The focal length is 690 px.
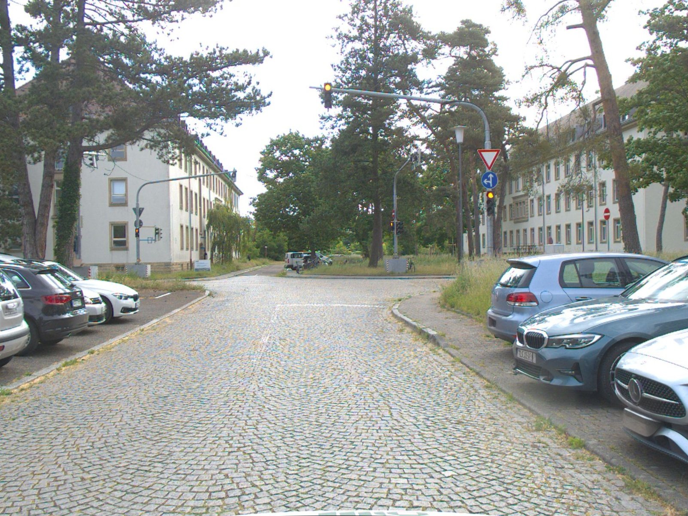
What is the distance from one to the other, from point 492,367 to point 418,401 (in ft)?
8.30

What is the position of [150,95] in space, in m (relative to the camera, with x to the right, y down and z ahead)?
(-6.99, -5.59, 24.99)

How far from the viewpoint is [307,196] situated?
6445cm

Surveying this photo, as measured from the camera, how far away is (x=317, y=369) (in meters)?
9.31

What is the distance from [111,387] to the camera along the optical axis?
8600 millimetres

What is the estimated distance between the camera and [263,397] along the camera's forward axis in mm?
7688

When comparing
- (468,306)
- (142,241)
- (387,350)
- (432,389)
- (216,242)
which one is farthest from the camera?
(216,242)

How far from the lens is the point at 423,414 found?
6875mm

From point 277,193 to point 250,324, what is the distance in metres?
49.2

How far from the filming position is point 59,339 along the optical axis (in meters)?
11.3

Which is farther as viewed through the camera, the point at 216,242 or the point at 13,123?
the point at 216,242

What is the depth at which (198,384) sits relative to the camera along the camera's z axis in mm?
8538

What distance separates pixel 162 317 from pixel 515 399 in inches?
524

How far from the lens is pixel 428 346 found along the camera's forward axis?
1215 cm

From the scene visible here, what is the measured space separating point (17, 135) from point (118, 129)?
13.8 feet

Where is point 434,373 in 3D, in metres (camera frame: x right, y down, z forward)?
(1.19, 1.46, 9.19)

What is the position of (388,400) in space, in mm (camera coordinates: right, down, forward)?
(474, 1449, 7408)

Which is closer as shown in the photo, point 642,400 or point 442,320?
point 642,400

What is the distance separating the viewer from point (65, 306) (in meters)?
11.4

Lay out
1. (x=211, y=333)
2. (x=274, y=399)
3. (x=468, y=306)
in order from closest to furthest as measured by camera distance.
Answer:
(x=274, y=399) → (x=211, y=333) → (x=468, y=306)

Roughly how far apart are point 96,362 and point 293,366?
12.1 feet

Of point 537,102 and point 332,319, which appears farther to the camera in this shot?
point 537,102

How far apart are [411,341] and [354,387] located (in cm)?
465
